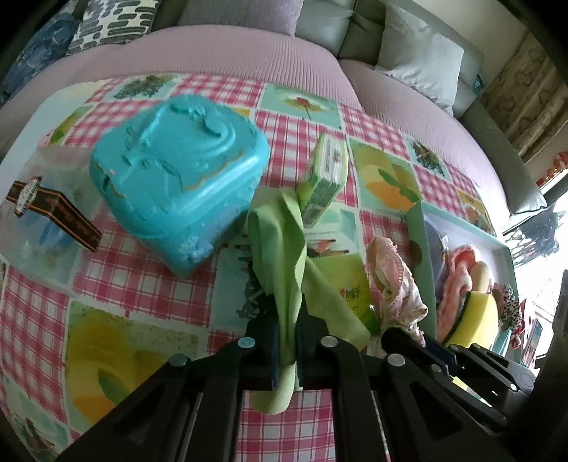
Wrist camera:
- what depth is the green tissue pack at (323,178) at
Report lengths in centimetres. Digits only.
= 12.7
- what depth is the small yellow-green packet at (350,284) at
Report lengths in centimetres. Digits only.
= 14.3
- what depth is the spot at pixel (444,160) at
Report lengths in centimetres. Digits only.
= 33.4
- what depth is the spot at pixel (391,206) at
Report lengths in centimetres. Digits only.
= 22.4
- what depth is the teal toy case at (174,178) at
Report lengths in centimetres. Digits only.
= 7.4
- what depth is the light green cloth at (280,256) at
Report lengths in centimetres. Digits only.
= 11.2
